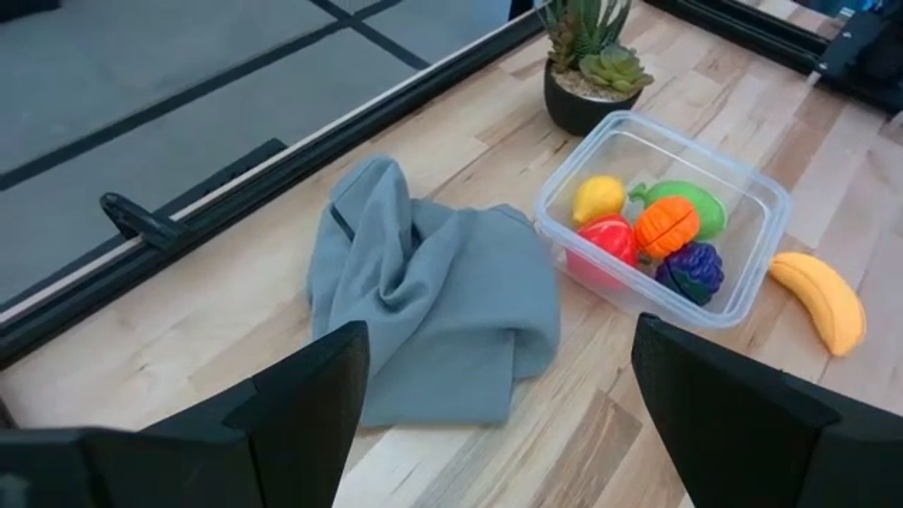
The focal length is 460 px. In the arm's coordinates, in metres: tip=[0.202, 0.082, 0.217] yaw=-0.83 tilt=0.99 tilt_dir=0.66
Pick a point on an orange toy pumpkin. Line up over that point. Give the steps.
Orange toy pumpkin: pixel (666, 230)
Where the gripper would land: (430, 498)
Offset right in the picture ≈ 0.175 m
Offset up in the picture ≈ 0.181 m
Picture right, in the arm's axes = (cos(yaw), sin(yaw)) = (cos(-0.83), sin(-0.83)) = (0.675, -0.738)
Picture up, in the arm's axes = (-sin(yaw), cos(yaw)) = (0.738, 0.675)
Move = offset right * picture right + offset up * picture up = 0.175 * (0.675, -0.738) + 0.181 * (0.738, 0.675) = (0.252, -0.007) m
Target = tip + move = (0.202, 0.082) + (0.252, -0.007) = (0.454, 0.075) m
Length of the move = sqrt(0.252^2 + (-0.007)^2) = 0.252 m
Already lined up (within 0.02 m)? 0.252 >= 0.02, so no
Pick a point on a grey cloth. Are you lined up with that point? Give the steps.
Grey cloth: pixel (431, 270)
Where the gripper would land: (430, 498)
Offset right in the picture ≈ -0.008 m
Offset up in the picture ≈ 0.126 m
Picture right, in the arm's axes = (cos(yaw), sin(yaw)) = (cos(-0.83), sin(-0.83)) = (0.675, -0.738)
Picture up, in the arm's axes = (-sin(yaw), cos(yaw)) = (0.738, 0.675)
Move = offset right * picture right + offset up * picture up = -0.008 * (0.675, -0.738) + 0.126 * (0.738, 0.675) = (0.088, 0.091) m
Target = tip + move = (0.202, 0.082) + (0.088, 0.091) = (0.290, 0.173) m
Length of the move = sqrt(0.088^2 + 0.091^2) = 0.127 m
Lined up (within 0.02 m)? 0.127 >= 0.02, so no
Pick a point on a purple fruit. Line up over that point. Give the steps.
Purple fruit: pixel (687, 273)
Where the gripper would land: (430, 498)
Offset right in the picture ≈ 0.190 m
Offset up in the picture ≈ 0.150 m
Picture right, in the arm's axes = (cos(yaw), sin(yaw)) = (cos(-0.83), sin(-0.83)) = (0.675, -0.738)
Picture up, in the arm's axes = (-sin(yaw), cos(yaw)) = (0.738, 0.675)
Move = offset right * picture right + offset up * picture up = 0.190 * (0.675, -0.738) + 0.150 * (0.738, 0.675) = (0.239, -0.039) m
Target = tip + move = (0.202, 0.082) + (0.239, -0.039) = (0.441, 0.043) m
Length of the move = sqrt(0.239^2 + (-0.039)^2) = 0.242 m
Already lined up (within 0.02 m)? 0.242 >= 0.02, so no
